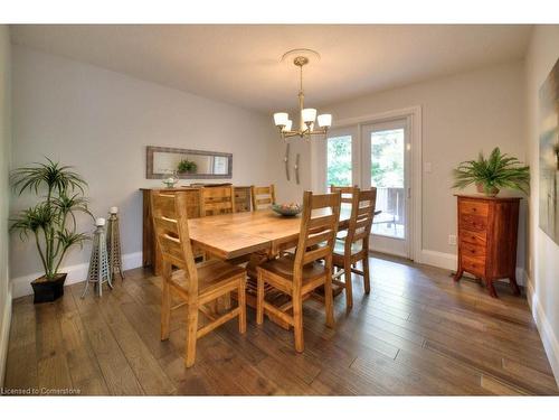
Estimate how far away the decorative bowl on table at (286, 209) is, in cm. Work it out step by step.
Edges: (272, 209), (301, 209)
Physical size ≈ 27.3 cm
Size in pixels = 301 - 272 = 29 px
Focal length ≈ 250 px
Depth = focal length · physical size / size in pixels = 250 · 27.3 / 29 = 235.3 cm
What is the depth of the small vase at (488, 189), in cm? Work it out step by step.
Edges: (475, 186), (499, 192)
Physical size ≈ 23.4 cm
Size in pixels = √((499 - 475)² + (192 - 186)²) = 25 px
Depth = focal length · physical size / size in pixels = 250 · 23.4 / 25 = 234.0 cm
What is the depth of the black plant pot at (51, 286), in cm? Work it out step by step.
Edges: (30, 284), (64, 284)
Physical size ≈ 30.5 cm
Size in pixels = 64 - 30 = 34 px
Depth = focal length · physical size / size in pixels = 250 · 30.5 / 34 = 224.3 cm
